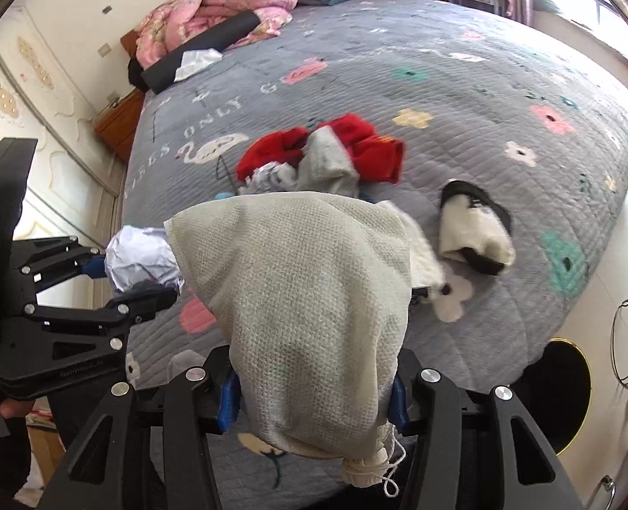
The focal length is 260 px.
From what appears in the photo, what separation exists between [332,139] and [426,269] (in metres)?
0.144

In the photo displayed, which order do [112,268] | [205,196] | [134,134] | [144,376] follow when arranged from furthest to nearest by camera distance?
[134,134], [205,196], [144,376], [112,268]

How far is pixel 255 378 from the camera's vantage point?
0.079m

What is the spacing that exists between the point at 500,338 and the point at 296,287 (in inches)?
7.81

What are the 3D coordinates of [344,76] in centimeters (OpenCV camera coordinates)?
(5.8, -33.5, 41.1)

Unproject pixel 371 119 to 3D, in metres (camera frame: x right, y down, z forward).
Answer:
(0.079, -0.187, 0.324)

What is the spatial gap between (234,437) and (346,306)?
0.618 ft

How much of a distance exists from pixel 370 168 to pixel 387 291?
18.2 centimetres

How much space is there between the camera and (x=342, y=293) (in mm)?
85

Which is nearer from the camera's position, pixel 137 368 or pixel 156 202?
pixel 137 368

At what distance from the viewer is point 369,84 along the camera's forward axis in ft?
1.240

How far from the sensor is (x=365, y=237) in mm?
100

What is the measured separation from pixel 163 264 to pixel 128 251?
0.025 m

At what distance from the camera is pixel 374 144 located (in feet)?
0.780

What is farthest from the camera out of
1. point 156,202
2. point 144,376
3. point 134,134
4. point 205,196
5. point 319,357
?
point 134,134

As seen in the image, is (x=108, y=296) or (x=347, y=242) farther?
(x=108, y=296)

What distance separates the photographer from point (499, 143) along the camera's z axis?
0.262m

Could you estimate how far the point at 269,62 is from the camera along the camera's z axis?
1.907ft

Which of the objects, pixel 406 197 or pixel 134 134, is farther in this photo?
pixel 134 134

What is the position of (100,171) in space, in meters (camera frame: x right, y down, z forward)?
(-1.313, -0.527, 1.164)

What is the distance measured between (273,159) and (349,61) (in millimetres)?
373

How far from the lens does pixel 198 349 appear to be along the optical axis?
22.9 centimetres

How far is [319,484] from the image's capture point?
0.156 metres
